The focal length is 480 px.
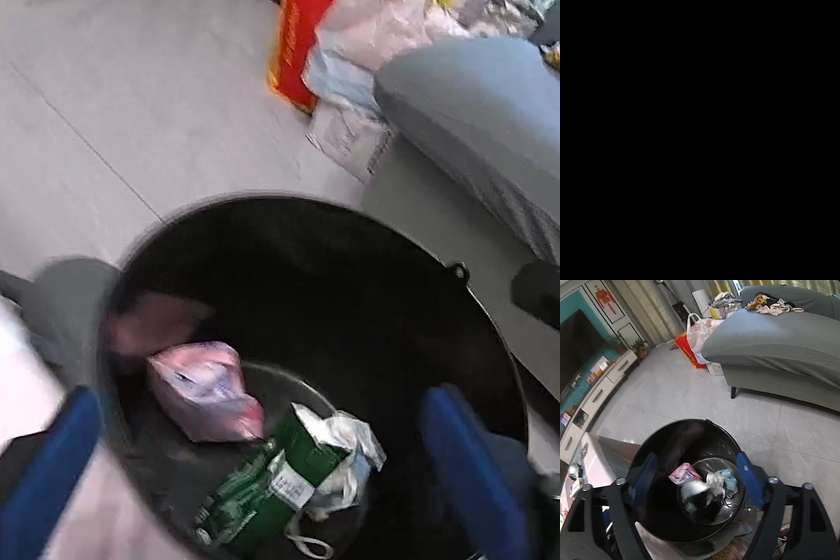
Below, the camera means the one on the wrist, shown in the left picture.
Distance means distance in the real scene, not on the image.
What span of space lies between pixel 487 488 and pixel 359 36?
0.904 metres

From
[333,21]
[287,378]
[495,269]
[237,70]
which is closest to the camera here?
[287,378]

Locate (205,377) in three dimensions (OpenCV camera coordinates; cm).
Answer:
(-5.0, 6.7, 31.6)

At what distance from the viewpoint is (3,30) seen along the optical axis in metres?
1.036

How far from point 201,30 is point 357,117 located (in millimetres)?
683

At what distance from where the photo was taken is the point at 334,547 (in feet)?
0.992

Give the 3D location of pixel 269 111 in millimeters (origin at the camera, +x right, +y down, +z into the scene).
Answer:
(-23, -403, 1092)

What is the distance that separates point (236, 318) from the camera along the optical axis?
1.093 ft

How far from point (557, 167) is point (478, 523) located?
0.557 metres

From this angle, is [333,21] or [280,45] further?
[280,45]

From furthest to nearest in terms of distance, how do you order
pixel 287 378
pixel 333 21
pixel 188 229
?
pixel 333 21
pixel 287 378
pixel 188 229

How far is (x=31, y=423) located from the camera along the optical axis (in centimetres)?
15.9

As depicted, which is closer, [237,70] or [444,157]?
[444,157]

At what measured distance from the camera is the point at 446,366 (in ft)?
0.916

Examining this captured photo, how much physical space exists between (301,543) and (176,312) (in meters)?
0.185

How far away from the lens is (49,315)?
383 mm

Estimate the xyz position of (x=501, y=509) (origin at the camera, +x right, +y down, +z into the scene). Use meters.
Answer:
(0.039, 0.040, 0.069)

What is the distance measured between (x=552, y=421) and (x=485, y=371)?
27.08 inches

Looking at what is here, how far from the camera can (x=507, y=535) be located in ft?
0.212

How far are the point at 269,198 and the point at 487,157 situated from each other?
0.393 metres

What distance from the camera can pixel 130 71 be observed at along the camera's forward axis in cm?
104.6

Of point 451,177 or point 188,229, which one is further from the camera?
point 451,177

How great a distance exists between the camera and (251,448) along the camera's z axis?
0.335 metres
